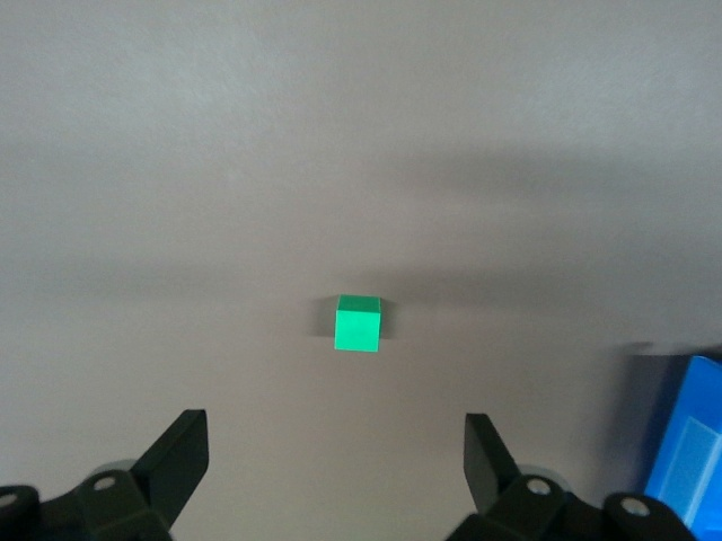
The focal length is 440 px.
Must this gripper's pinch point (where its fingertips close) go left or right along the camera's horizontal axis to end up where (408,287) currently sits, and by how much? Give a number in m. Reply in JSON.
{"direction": "right", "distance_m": 0.045}

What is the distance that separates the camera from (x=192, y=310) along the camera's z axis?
0.352 m

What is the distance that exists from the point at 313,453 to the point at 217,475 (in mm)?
94

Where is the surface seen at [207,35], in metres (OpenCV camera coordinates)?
(-0.105, -0.160, 0.288)

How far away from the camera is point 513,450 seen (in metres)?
0.394

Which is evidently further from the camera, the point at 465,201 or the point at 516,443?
the point at 516,443

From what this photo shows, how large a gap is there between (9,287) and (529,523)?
41.4cm

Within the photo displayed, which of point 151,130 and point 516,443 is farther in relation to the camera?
point 516,443

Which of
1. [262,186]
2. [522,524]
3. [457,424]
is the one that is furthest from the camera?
[457,424]

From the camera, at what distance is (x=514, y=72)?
0.965ft

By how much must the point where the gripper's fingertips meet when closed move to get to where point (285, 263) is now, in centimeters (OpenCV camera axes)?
(-5.0, -7.2, 17.4)

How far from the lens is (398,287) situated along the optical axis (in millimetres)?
345

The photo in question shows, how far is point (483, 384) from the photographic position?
0.374m

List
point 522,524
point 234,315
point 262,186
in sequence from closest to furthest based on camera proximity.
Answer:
point 522,524 → point 262,186 → point 234,315

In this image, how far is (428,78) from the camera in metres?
0.295

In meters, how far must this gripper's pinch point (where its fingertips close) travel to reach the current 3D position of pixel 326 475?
0.275

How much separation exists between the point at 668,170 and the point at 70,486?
578 millimetres

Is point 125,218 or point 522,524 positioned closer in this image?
point 522,524

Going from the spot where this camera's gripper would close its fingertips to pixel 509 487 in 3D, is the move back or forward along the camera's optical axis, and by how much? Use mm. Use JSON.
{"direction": "back", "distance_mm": 56}

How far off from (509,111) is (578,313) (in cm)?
16.9

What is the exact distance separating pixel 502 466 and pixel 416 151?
0.238 meters

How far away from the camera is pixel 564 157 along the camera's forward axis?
312 mm

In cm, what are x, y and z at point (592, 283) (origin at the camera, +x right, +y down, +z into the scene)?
(18.0, 0.6, 34.2)

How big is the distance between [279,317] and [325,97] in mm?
171

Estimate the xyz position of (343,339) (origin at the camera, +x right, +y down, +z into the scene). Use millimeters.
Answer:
(-16, 50, 337)

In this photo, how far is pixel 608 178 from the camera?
31.6cm

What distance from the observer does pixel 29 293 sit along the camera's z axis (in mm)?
351
